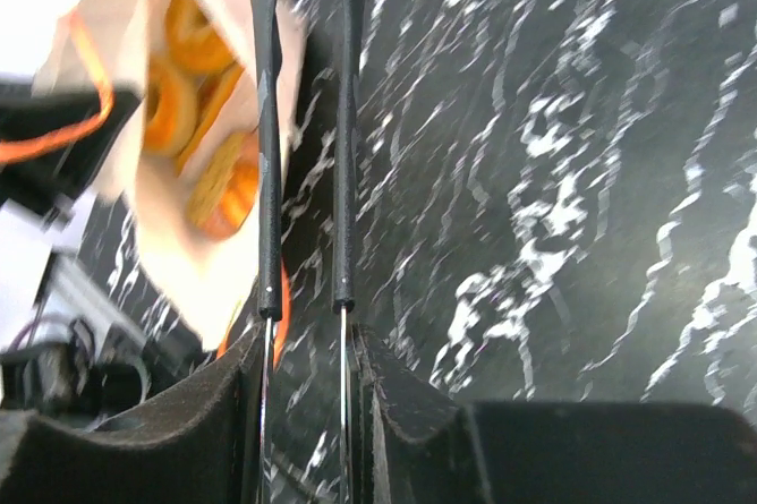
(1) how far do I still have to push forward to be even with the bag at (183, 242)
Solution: Roughly 0.202 metres.
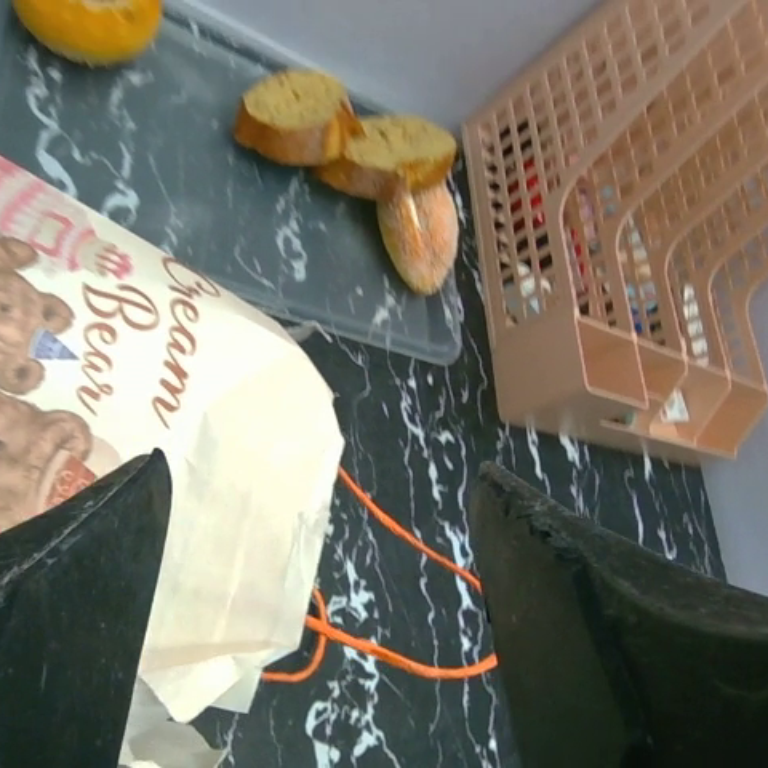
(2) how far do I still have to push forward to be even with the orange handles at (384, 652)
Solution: Roughly 0.077 metres.
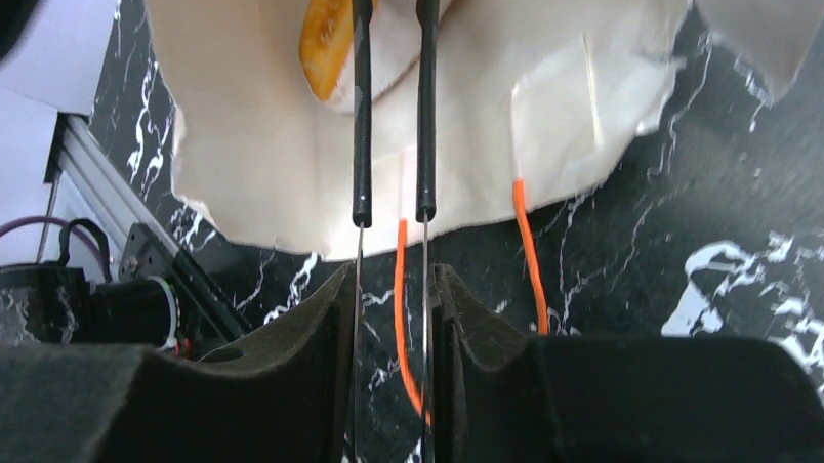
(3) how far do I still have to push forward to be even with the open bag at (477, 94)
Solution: Roughly 0.111 metres.
